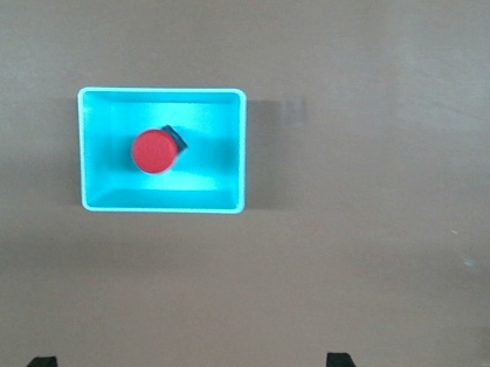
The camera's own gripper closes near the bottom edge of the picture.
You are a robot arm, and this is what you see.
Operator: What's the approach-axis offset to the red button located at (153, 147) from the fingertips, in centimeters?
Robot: 23.0 cm forward.
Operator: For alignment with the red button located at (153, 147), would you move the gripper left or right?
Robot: Left, that's it.
